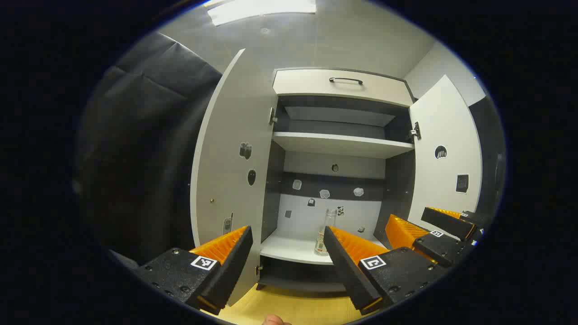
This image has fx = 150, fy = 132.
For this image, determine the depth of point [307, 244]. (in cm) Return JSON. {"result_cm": 47.8}
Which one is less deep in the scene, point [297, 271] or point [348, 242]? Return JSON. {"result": "point [348, 242]"}
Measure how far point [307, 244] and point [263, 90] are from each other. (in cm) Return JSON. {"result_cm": 60.2}
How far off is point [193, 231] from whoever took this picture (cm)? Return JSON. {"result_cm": 14.6}
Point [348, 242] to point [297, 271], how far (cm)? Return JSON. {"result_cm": 56.9}
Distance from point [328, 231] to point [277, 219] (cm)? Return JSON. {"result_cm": 51.8}
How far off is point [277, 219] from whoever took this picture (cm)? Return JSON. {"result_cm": 60.9}
